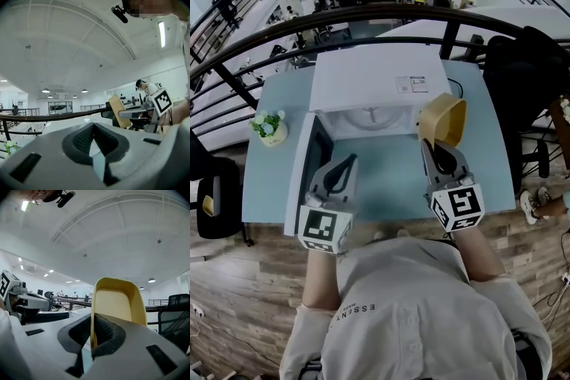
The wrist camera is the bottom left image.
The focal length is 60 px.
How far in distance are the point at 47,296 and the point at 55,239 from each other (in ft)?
7.909

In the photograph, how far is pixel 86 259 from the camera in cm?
317.9

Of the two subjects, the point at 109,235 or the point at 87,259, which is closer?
the point at 109,235

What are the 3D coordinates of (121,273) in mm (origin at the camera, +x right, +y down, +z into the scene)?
(2214, -962, 4444)

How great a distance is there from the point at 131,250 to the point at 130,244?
0.407 meters

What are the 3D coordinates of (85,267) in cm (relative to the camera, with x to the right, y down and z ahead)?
(-57.6, -111.7, 343.3)

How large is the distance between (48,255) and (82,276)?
2.107 metres

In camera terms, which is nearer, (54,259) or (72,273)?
(54,259)

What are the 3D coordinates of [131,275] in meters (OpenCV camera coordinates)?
(3.301, -0.827, 4.508)

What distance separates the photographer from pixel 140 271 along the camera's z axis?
12.162 feet

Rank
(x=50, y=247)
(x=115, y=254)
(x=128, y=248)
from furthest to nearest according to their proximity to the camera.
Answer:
(x=115, y=254), (x=128, y=248), (x=50, y=247)

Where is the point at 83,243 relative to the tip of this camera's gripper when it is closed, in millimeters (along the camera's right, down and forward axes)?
(-517, -1990, 2117)

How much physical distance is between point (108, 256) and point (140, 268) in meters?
2.718

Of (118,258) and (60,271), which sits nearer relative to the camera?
(60,271)

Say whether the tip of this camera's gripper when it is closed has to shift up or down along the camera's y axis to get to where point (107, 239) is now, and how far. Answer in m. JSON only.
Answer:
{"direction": "up", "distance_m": 2.066}

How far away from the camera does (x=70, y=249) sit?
248.0 centimetres

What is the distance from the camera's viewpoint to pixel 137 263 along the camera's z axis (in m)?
3.095

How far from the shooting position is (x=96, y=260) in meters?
3.271

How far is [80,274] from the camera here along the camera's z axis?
10.745 ft

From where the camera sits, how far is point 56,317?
280 millimetres

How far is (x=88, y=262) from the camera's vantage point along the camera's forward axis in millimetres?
3505

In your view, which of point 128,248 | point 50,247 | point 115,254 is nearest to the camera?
point 50,247

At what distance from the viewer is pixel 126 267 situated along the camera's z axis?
3.695 meters

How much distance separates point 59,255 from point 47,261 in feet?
2.011

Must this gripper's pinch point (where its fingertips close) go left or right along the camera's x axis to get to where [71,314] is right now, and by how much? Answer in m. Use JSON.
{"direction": "left", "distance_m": 0.159}

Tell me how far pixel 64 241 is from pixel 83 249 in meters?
1.019

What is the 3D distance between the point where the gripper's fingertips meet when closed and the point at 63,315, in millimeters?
324
